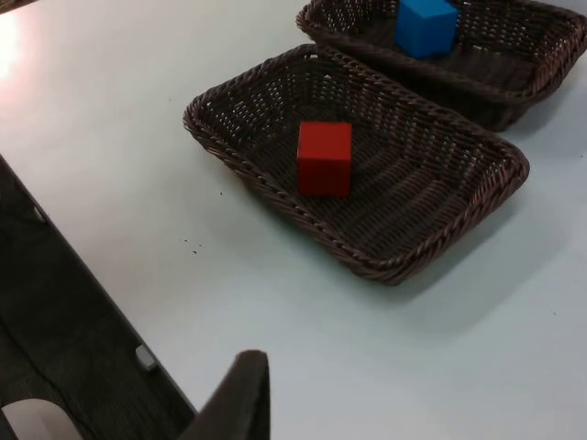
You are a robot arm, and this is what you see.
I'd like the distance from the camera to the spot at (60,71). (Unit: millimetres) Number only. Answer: 712
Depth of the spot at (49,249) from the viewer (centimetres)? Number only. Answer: 155
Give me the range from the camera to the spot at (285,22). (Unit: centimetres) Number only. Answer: 77
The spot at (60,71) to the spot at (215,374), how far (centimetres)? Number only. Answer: 48
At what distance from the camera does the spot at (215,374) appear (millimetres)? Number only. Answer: 427
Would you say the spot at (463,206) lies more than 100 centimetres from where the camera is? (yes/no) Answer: No
